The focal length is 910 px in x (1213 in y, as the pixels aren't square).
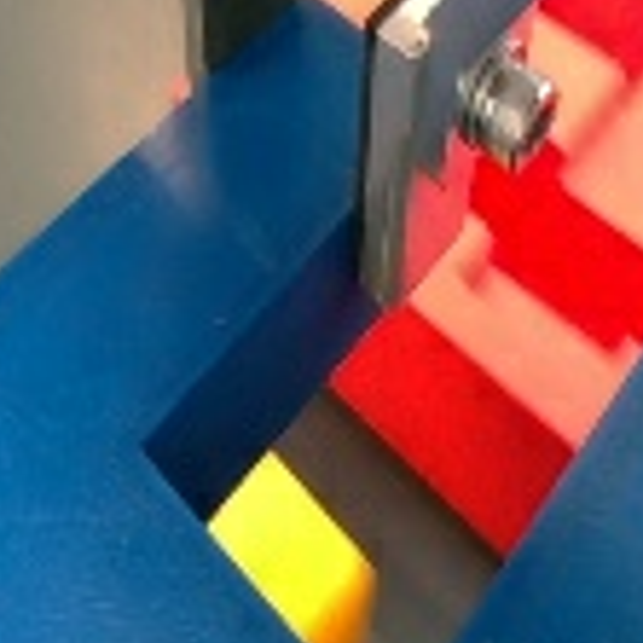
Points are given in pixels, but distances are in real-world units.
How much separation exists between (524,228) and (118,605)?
0.662ft

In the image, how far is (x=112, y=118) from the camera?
13.56 inches

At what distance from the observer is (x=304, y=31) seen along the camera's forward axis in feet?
0.539

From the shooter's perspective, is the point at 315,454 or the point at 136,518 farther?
the point at 315,454

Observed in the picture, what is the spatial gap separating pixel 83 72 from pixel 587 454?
28.2 cm

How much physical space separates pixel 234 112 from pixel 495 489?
12.2cm

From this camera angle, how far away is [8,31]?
0.369 meters

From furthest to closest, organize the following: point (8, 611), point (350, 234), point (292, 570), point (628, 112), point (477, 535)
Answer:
1. point (628, 112)
2. point (477, 535)
3. point (292, 570)
4. point (350, 234)
5. point (8, 611)

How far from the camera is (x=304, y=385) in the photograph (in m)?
0.154

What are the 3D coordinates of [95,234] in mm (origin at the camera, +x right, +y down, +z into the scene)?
(-35, -10, 140)

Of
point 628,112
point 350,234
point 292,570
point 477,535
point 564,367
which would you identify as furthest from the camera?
point 628,112

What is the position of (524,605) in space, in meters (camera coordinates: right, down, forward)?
(0.025, 0.027, 0.114)

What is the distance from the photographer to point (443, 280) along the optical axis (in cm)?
23.5

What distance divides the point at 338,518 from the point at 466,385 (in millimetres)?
54

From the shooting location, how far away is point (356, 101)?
15.6cm

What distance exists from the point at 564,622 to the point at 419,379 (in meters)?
0.132

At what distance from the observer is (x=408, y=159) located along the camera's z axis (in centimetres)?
13.1

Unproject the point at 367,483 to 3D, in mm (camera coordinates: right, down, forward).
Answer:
(13, 36, 268)

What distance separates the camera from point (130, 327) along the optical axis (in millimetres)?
132

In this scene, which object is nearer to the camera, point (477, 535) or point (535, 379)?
point (535, 379)

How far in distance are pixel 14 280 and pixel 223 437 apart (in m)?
0.036

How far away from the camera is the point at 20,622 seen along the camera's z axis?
110 mm
